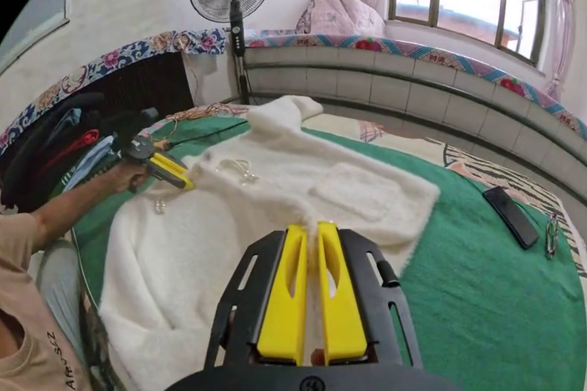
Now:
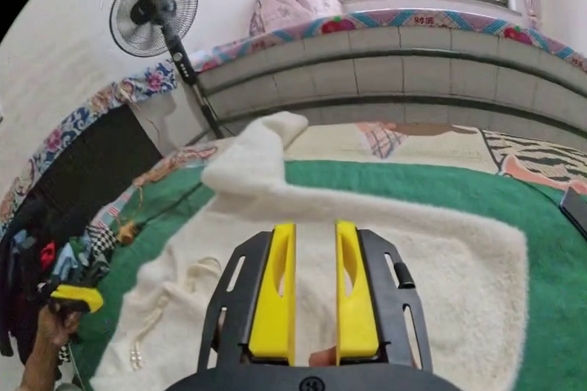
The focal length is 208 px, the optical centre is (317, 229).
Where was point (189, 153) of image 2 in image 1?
[224, 108]
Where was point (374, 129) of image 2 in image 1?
[367, 125]
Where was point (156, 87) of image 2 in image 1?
[207, 47]
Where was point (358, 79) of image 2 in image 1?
[372, 92]
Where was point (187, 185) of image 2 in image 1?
[220, 125]
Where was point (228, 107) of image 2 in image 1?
[260, 84]
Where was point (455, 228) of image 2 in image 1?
[390, 174]
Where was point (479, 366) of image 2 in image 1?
[386, 235]
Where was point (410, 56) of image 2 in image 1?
[418, 83]
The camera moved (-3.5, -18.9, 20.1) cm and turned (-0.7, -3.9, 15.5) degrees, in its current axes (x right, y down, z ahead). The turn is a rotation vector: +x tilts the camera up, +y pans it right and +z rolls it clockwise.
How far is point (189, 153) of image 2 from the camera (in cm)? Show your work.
Same point in image 1: (224, 108)
Lens distortion: too large to triangulate
Estimated depth ≈ 81.8 cm
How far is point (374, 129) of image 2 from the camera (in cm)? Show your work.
Same point in image 1: (367, 125)
Lens distortion: too large to triangulate
Estimated depth ≈ 57.1 cm
